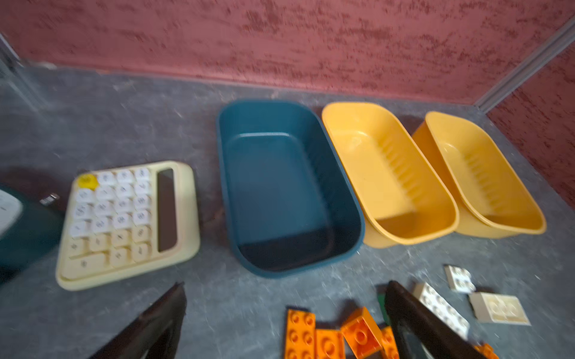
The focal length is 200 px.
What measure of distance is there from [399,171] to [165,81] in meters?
0.472

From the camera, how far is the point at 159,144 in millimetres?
310

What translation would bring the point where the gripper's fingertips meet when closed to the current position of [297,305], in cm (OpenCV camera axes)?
(1.5, 9.5, 14.9)

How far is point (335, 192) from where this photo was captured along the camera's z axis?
0.957 feet

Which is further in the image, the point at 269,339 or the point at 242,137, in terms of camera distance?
the point at 242,137

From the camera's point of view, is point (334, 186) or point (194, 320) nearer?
point (194, 320)

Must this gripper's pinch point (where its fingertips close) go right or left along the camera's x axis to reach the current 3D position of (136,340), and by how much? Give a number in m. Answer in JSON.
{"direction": "left", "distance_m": 0.048}

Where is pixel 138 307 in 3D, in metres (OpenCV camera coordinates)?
(-0.152, 0.125, 0.208)

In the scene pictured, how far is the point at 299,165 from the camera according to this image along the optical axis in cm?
34.5

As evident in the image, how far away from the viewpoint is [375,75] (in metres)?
0.520

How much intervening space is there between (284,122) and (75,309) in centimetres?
33.3

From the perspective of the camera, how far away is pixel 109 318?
19.9cm

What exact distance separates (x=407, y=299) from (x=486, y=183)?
1.665 feet

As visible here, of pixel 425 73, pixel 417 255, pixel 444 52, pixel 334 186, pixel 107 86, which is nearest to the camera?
pixel 334 186

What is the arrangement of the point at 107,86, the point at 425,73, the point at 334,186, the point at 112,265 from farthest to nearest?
the point at 425,73 > the point at 107,86 > the point at 334,186 > the point at 112,265

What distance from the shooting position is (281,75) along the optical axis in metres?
0.473

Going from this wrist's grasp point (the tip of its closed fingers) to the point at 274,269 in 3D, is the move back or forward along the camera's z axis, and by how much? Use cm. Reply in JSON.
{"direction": "forward", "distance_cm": 15.8}

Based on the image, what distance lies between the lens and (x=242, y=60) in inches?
16.87

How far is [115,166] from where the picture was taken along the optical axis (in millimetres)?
277

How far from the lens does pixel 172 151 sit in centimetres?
30.9

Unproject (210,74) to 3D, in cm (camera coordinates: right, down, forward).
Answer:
(-16.3, -21.2, 44.1)

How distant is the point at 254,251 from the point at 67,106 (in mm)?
357

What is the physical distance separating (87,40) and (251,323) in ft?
1.648

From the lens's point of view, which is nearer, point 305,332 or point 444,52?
point 305,332

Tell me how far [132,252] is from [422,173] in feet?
1.381

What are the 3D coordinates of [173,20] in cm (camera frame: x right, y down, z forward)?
(-19.4, -25.6, 35.0)

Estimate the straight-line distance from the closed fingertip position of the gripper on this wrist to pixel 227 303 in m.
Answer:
0.169
